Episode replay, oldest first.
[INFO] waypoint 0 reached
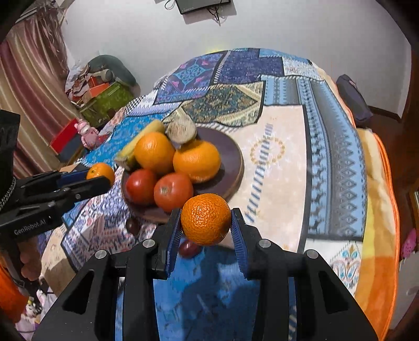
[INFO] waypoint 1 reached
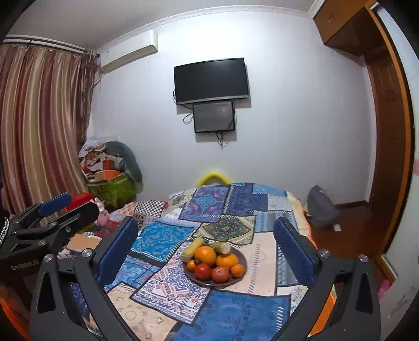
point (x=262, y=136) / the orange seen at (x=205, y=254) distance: 1369 millimeters.
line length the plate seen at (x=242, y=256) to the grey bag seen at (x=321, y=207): 1351 millimeters.
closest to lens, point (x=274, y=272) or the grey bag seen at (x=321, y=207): Point (x=274, y=272).
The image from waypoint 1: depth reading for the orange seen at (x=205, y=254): 420 millimeters.
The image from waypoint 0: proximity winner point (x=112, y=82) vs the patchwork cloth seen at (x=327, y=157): The patchwork cloth seen at (x=327, y=157).
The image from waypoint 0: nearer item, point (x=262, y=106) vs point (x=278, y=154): Point (x=278, y=154).
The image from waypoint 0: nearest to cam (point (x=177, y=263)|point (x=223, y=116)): Point (x=177, y=263).
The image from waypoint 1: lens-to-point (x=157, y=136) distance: 1722 millimeters.
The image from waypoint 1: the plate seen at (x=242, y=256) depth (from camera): 460 millimeters.
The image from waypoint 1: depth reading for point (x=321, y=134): 1361 millimeters.
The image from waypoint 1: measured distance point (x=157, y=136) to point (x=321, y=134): 1810 millimeters.
